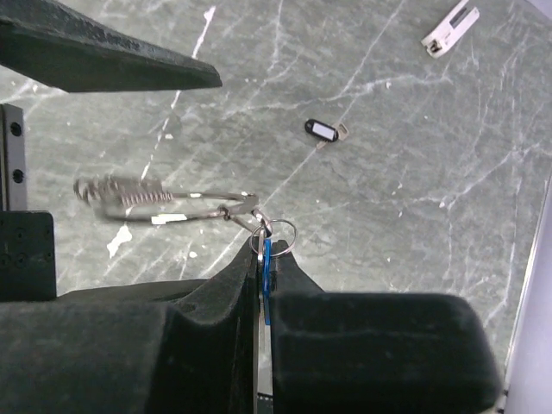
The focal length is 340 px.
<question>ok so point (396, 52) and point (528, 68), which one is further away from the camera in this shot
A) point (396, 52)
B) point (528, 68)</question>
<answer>B</answer>
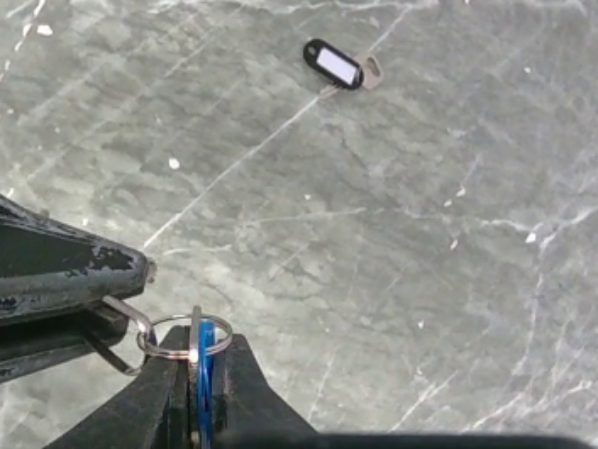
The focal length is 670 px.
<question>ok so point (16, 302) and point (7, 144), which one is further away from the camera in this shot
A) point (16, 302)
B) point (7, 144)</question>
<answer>B</answer>
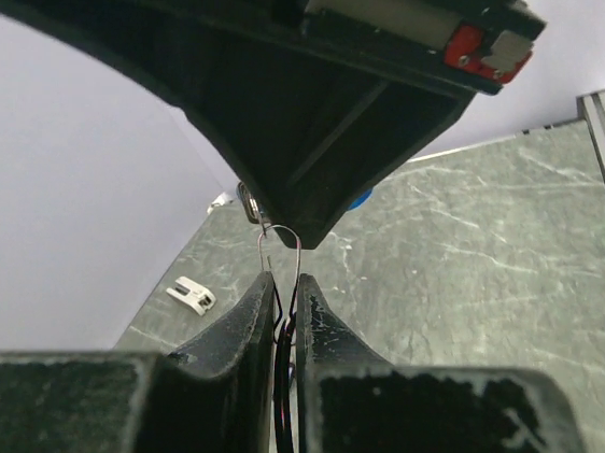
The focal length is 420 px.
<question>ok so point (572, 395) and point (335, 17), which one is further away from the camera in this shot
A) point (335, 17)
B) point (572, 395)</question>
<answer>B</answer>
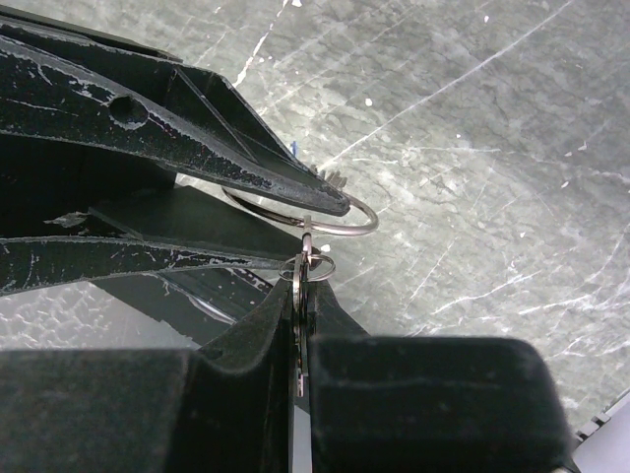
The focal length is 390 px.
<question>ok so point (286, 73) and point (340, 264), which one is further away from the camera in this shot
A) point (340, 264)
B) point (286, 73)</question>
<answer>A</answer>
